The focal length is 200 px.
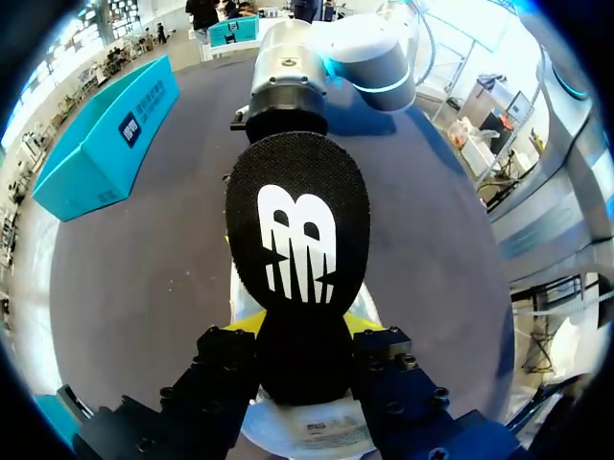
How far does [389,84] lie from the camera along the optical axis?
0.207m

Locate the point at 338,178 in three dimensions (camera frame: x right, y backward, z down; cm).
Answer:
(1.1, -6.8, -2.0)

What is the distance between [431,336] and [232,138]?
1.366 feet

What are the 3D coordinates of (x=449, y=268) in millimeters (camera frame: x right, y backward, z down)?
(204, -232, 48)

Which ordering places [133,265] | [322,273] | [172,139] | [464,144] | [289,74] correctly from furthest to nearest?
[464,144]
[172,139]
[133,265]
[289,74]
[322,273]

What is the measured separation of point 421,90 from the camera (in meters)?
1.942

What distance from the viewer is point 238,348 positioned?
0.075 m

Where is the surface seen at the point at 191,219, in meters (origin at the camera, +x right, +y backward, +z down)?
(-0.150, -0.237, -0.020)

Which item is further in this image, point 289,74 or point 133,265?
point 133,265

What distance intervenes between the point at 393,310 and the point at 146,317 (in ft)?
1.001

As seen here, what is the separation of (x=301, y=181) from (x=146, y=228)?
27.9 centimetres

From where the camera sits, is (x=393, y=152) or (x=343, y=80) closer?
(x=393, y=152)

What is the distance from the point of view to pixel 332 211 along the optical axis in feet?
0.227

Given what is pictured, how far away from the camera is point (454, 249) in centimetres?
24.4

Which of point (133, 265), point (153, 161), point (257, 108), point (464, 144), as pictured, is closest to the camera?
point (257, 108)

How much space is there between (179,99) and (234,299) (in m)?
0.522

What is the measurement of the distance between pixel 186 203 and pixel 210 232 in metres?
0.064

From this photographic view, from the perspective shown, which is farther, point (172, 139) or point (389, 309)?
point (172, 139)

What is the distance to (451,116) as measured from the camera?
1874mm

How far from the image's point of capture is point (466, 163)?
58.66 inches

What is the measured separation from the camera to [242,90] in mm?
372

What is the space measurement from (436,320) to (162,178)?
1.480ft

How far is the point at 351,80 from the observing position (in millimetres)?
224
